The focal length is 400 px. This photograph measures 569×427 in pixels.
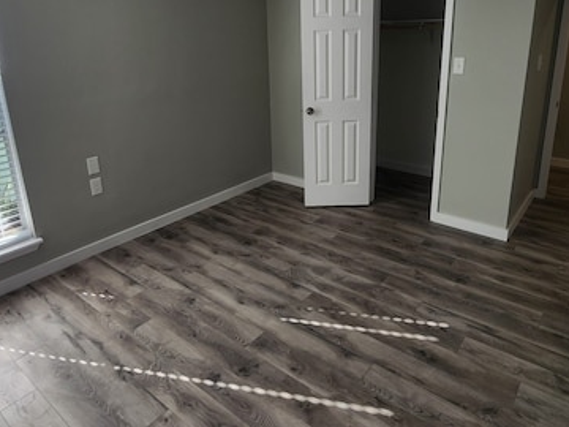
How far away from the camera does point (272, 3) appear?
3.81 m

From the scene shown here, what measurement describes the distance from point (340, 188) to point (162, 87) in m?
1.84

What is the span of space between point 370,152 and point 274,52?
1.49 m

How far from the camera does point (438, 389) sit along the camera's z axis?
1983mm

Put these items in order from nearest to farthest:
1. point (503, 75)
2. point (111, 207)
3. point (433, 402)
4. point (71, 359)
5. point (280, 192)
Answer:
point (433, 402), point (71, 359), point (503, 75), point (111, 207), point (280, 192)

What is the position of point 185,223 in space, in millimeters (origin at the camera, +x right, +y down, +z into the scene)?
(-876, 57, 3679)

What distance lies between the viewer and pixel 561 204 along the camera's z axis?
3685 millimetres

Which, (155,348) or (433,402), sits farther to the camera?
(155,348)

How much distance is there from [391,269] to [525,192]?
166cm

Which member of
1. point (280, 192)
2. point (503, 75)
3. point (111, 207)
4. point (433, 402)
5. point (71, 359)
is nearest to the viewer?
point (433, 402)

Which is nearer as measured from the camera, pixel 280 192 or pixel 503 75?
pixel 503 75

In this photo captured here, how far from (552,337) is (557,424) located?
568 mm

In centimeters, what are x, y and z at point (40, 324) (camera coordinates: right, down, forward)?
(-142, 62, 253)

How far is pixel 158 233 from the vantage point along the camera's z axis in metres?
3.53

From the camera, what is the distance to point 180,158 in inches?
142

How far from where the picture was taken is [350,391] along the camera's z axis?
2.00m

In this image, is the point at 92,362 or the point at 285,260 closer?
the point at 92,362

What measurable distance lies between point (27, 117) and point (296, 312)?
212 cm

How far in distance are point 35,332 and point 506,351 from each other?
2.57m

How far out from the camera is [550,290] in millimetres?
2582

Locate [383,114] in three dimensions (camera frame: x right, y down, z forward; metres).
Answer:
(1.21, -1.22, 4.68)

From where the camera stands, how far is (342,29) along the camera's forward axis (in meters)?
3.23

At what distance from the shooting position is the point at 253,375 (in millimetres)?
2113
